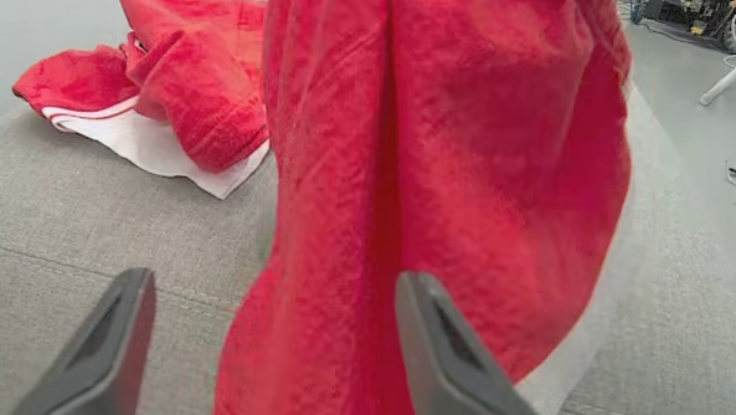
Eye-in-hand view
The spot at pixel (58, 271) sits 29.2 centimetres from the camera.
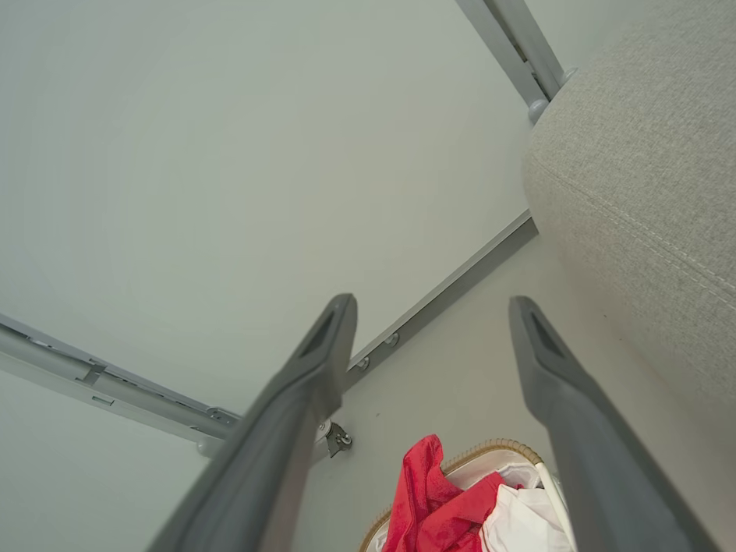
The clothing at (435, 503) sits 45.1 centimetres from the camera.
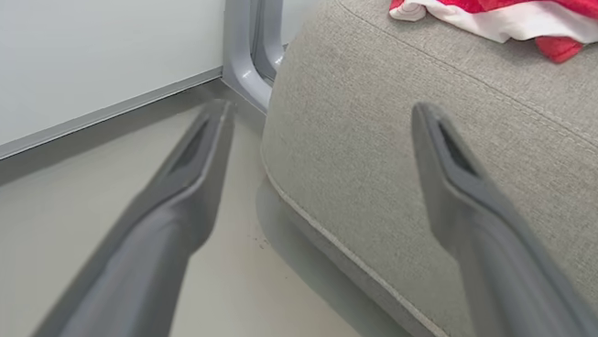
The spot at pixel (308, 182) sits 44.8 centimetres from the camera.
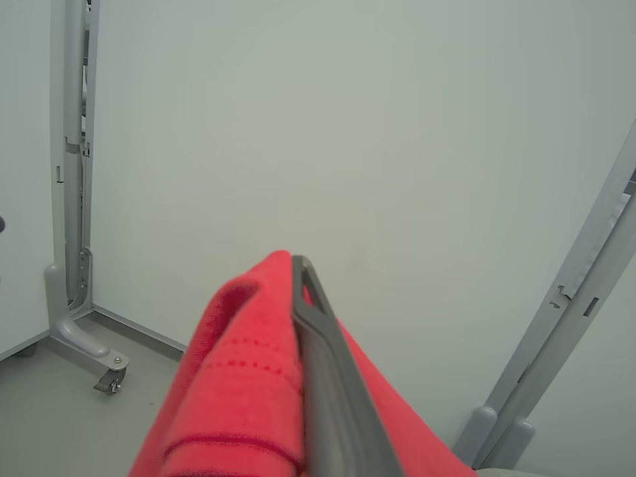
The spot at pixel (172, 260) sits 73.1 centimetres from the camera.
